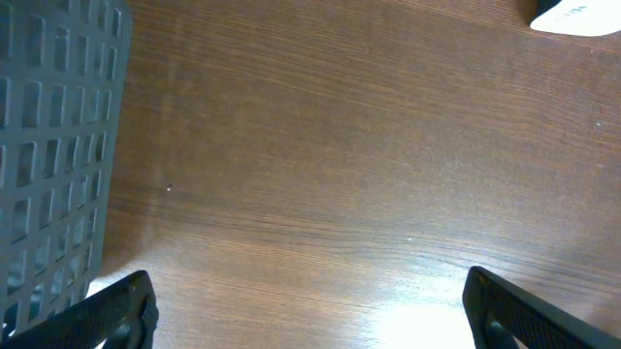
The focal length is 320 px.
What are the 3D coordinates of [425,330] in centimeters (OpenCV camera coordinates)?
(14.0, 19.2, 38.7)

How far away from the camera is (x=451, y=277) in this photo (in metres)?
0.376

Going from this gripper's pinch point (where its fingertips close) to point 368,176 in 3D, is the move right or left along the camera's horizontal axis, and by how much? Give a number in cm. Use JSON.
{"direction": "right", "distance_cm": 6.3}

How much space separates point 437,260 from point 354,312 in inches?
4.59

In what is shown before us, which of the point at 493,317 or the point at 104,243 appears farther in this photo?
the point at 104,243

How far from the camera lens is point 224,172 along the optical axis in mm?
342

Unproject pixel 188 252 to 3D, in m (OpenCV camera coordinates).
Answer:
(-0.140, 0.088, 0.356)

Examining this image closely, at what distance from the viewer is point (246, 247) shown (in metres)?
0.358

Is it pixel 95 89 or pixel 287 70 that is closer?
pixel 95 89

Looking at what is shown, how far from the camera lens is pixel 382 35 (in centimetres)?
32.5

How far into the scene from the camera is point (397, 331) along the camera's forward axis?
0.385 metres

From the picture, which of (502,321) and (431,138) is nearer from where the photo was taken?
(502,321)

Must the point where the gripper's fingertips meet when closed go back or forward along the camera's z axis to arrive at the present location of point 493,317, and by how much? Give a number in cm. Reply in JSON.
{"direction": "back", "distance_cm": 1.7}

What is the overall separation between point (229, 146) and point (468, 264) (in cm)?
30.9

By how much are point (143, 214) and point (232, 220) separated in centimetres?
9.8

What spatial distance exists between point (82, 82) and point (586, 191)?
20.68 inches

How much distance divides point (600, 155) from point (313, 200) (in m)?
0.333

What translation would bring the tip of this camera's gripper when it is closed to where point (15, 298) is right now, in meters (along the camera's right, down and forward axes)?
(-0.201, 0.050, 0.117)

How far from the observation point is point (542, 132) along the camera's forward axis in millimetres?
351

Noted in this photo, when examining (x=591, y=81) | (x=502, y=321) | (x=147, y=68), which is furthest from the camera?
(x=591, y=81)

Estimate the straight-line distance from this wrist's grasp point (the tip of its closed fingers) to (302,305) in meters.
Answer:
0.304

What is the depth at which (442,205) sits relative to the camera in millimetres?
360

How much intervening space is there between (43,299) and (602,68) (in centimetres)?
58.3

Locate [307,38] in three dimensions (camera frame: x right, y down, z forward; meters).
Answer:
(-0.005, -0.141, 0.322)

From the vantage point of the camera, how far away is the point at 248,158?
0.341m

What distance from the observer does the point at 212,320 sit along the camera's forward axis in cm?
37.2

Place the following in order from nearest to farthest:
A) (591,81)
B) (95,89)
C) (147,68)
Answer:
(95,89), (147,68), (591,81)
